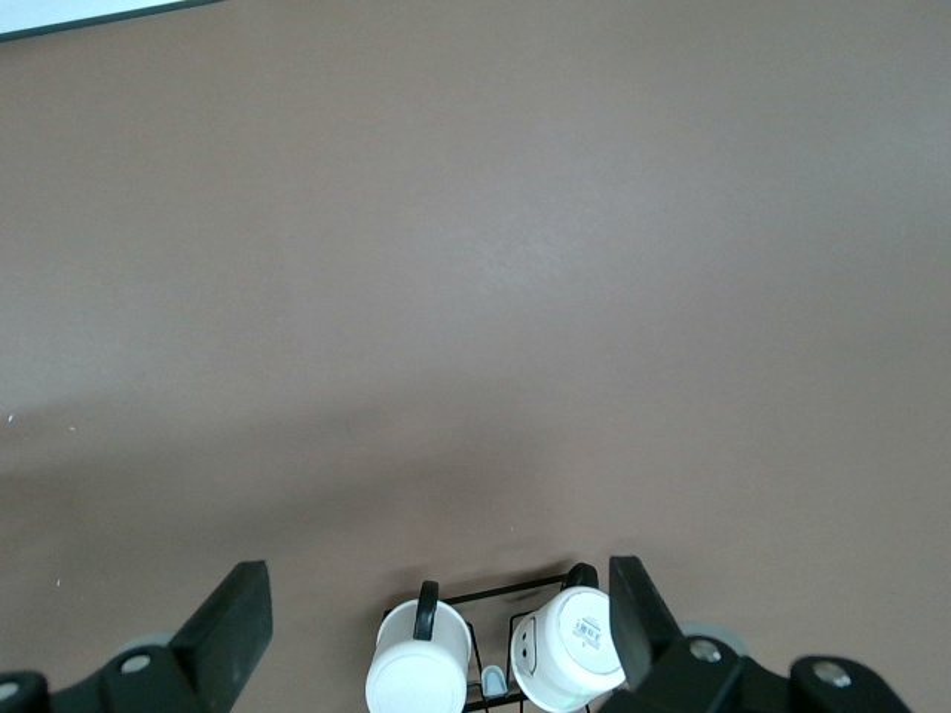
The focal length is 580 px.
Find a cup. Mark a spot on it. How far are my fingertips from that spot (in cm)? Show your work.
Where the fingertips would meet: at (441, 568), depth ≈ 16.4 cm
Cup: at (424, 639), depth ≈ 50.9 cm
Forward = object depth - fingertip depth = 50.9 - 16.4 = 34.5 cm
Right of the fingertips ≈ -3.8 cm
Down from the fingertips ≈ 19.0 cm
Straight-line distance = √(forward² + right² + down²) = √(34.5² + (-3.8)² + 19.0²) = 39.6 cm
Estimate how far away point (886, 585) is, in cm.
64.1
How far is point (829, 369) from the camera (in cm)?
61.3
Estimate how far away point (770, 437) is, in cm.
62.0
